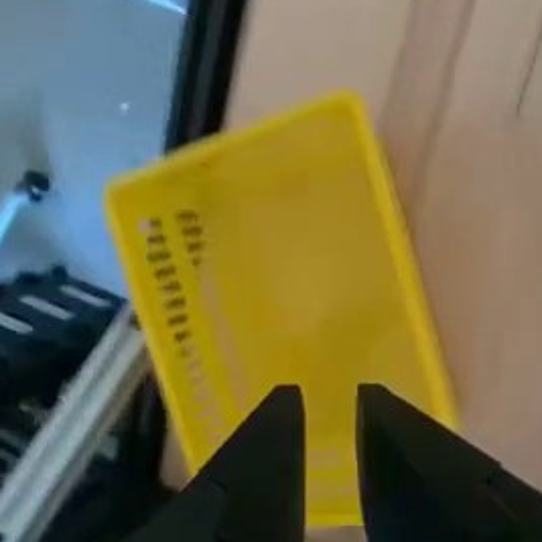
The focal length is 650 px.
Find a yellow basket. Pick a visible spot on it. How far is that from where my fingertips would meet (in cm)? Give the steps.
Where the fingertips would meet: pixel (338, 414), depth ≈ 10.9 cm
Yellow basket: pixel (277, 307), depth ≈ 30.3 cm
Ahead = object depth - fingertip depth = 30.3 - 10.9 = 19.4 cm
Right of the fingertips ≈ -0.9 cm
Down from the fingertips ≈ -1.7 cm
Total distance = √(ahead² + right² + down²) = √(19.4² + (-0.9)² + (-1.7)²) = 19.5 cm
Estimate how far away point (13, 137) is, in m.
1.363
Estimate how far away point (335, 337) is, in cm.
29.7
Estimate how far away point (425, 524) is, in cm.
7.4
